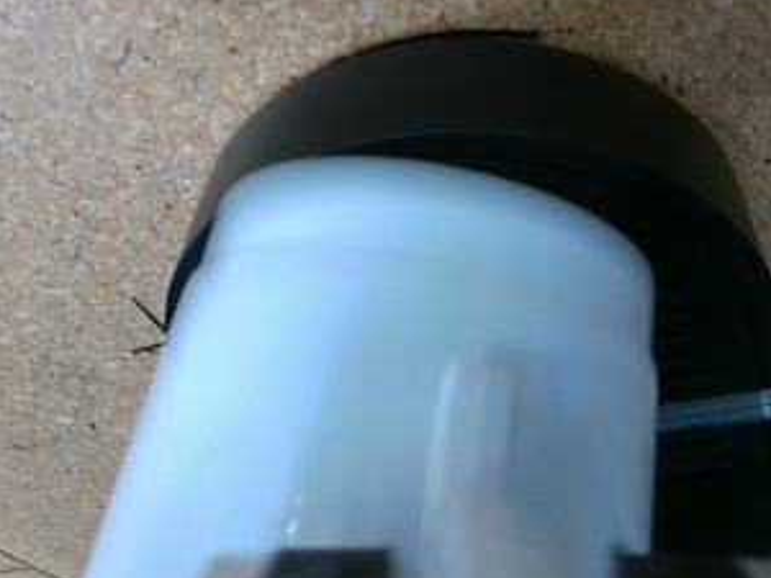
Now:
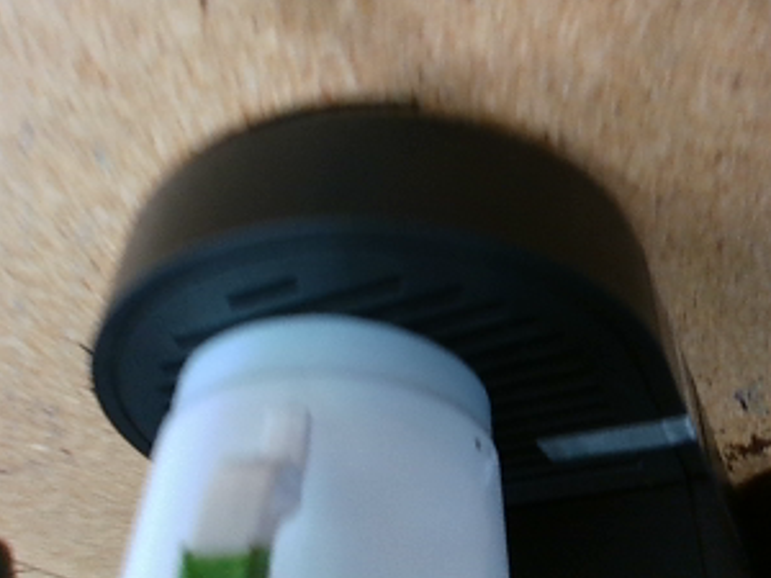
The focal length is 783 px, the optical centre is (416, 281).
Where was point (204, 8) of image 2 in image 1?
out of view
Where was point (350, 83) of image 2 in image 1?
[471, 6]
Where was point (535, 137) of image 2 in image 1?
[654, 76]
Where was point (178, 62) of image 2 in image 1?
out of view
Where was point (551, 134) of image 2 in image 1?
[670, 75]
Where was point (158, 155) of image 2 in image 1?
[256, 82]
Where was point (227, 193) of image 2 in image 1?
[341, 109]
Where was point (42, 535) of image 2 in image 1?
[48, 526]
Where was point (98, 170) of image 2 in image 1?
[191, 96]
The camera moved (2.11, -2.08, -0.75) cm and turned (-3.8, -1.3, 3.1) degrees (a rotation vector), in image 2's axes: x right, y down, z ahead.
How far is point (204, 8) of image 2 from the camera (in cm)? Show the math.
Match in image 1: out of view, so can't triangulate
Depth by eye ~ 12.7 cm
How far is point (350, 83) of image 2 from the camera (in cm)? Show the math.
Match in image 1: (471, 6)
Lens distortion: small
Without the rotation = (471, 6) rotated by (3.8, 1.3, -3.1) degrees = (474, -57)
Parallax in y = -57 - 83 = -140 px
Pixels from centre = -57 - 281 = -338 px
Depth = (focal length * move down - pixels from centre * move ahead) / parallax = (783 * (-2.08) - (-338) * (-0.75)) / (-140) = (-1628.64 - 253.5) / (-140) = -1882.14 / (-140) = 13.4 cm
